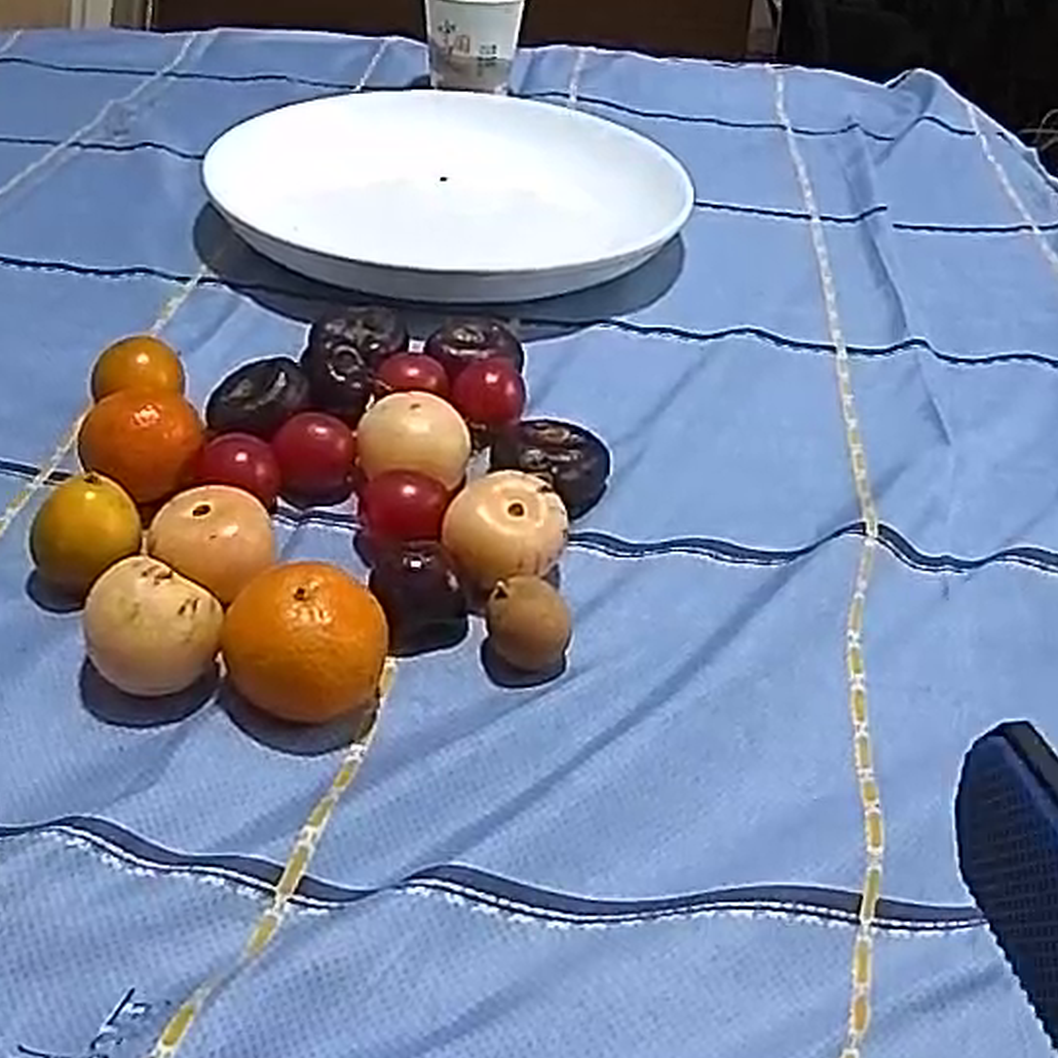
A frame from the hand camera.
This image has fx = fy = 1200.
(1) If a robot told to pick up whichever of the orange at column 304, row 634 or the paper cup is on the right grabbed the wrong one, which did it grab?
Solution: the orange
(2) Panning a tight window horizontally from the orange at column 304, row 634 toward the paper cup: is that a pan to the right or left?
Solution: right
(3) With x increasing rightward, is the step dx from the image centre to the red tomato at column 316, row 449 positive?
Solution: no
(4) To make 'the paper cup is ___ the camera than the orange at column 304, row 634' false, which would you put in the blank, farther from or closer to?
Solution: closer to
